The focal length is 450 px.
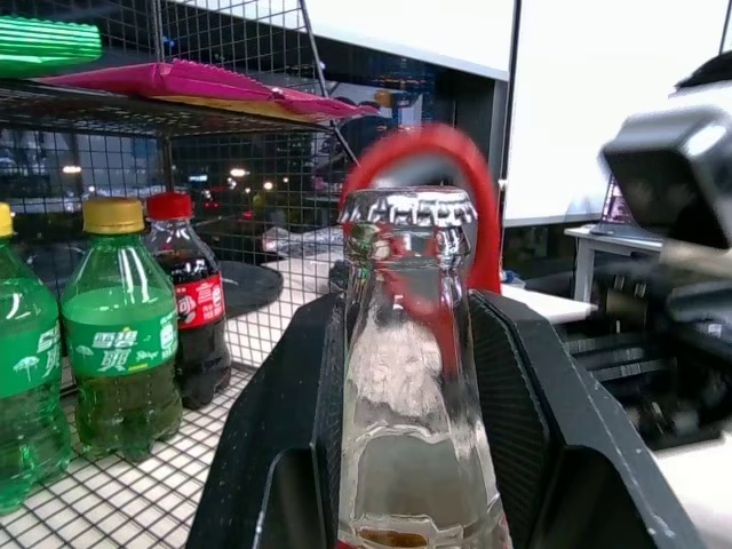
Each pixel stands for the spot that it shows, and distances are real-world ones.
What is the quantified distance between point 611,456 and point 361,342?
0.051 metres

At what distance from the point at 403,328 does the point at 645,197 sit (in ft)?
0.364

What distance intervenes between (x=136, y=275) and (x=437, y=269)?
228 millimetres

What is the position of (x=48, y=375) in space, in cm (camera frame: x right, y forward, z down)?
(-17.0, 23.8, 5.4)

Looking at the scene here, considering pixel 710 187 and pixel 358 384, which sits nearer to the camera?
pixel 358 384

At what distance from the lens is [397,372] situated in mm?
93

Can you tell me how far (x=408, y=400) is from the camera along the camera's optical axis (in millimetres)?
93

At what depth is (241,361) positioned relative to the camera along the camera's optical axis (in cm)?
41.9

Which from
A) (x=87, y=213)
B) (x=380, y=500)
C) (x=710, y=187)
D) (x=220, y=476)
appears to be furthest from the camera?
(x=87, y=213)

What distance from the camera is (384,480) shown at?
0.094 metres

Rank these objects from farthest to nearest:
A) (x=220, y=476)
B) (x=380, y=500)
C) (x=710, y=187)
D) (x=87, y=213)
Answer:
(x=87, y=213)
(x=710, y=187)
(x=380, y=500)
(x=220, y=476)

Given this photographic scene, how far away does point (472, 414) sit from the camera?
9.0cm

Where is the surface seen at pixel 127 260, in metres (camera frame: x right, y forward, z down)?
(-0.139, 0.259, -0.008)

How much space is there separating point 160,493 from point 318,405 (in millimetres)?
245

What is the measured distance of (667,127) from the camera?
13.8cm

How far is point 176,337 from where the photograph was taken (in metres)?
0.290

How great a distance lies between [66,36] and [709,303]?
0.226 metres

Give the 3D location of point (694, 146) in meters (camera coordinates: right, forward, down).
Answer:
(0.094, 0.130, -0.037)

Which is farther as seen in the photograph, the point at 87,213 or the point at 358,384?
the point at 87,213

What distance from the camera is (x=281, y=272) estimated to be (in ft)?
2.425

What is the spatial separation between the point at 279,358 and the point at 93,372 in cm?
23.5

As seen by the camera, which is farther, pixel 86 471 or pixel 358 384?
pixel 86 471

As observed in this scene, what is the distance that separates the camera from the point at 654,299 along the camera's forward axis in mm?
156
